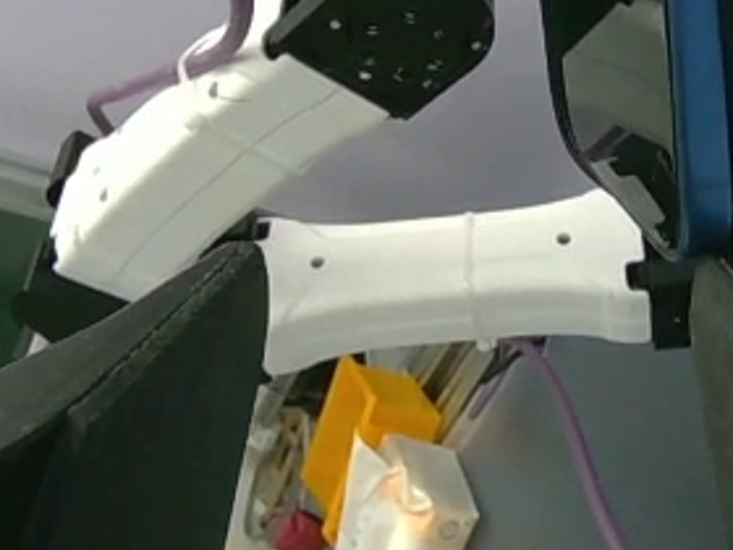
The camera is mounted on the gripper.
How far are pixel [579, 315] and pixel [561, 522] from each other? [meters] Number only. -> 0.323
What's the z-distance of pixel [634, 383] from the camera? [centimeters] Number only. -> 71.8
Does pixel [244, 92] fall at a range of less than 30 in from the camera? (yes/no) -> yes
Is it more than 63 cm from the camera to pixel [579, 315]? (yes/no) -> no
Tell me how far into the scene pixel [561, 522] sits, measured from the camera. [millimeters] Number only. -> 763
